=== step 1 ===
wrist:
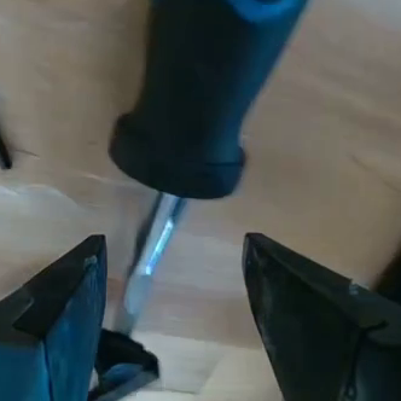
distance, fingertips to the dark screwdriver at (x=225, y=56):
2.1 inches
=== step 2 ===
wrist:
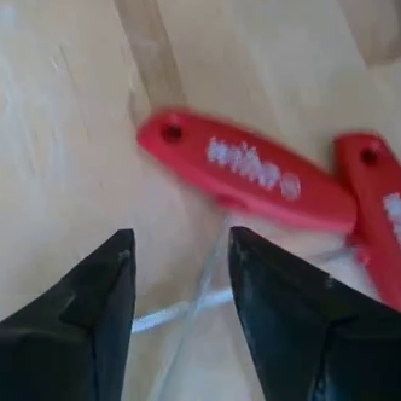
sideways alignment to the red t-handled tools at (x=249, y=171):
0.9 inches to the right
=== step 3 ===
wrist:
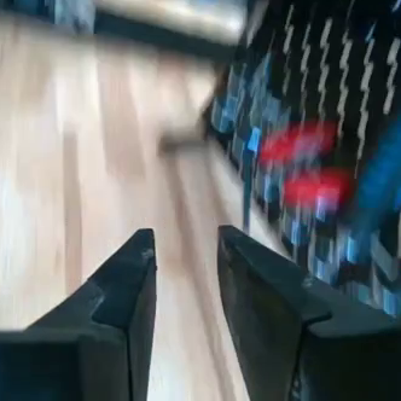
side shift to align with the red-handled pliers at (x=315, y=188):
4.4 inches to the right
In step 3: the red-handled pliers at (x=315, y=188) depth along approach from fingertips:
6.4 inches
